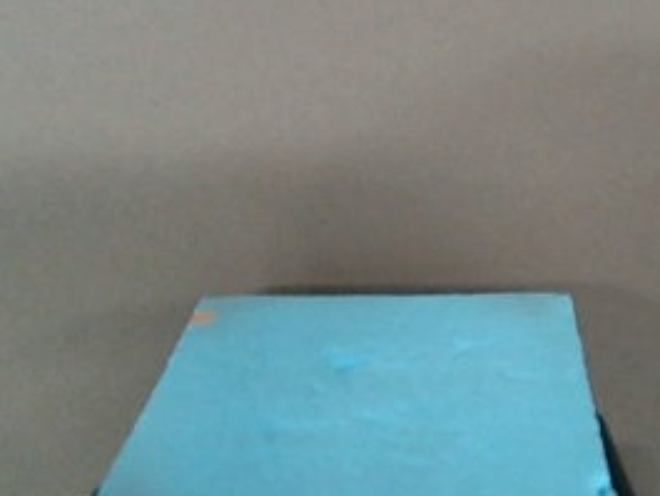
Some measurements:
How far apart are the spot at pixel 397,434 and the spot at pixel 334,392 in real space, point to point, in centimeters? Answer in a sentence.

That's roughly 1.3 cm.

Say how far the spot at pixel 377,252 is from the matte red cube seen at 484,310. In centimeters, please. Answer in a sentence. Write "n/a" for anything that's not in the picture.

n/a

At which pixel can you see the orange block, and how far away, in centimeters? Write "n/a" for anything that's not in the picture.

n/a

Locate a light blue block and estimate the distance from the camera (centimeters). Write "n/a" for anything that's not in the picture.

347,472, 11.9 cm

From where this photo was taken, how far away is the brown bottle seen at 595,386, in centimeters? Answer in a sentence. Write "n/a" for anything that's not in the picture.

n/a

